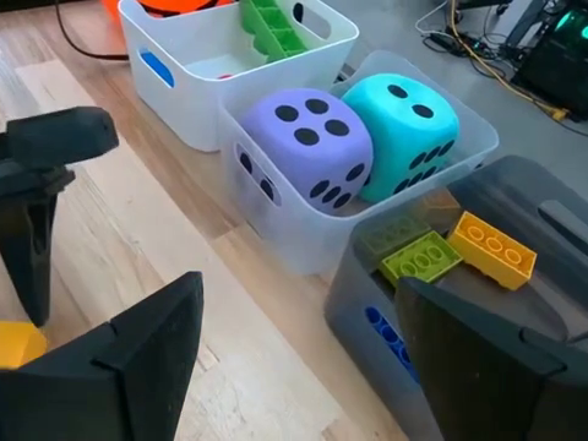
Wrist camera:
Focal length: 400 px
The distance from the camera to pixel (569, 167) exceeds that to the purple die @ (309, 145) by 182.5 centimetres.
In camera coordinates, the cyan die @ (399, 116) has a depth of 30.3 centimetres.
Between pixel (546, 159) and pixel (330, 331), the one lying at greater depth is pixel (546, 159).
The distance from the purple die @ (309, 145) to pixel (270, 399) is 16.2 centimetres.
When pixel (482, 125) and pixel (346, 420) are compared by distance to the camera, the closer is pixel (346, 420).
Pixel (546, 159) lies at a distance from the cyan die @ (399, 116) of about 216.3 centimetres.
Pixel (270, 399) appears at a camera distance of 24.2 centimetres.
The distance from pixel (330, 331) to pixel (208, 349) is 8.4 centimetres.
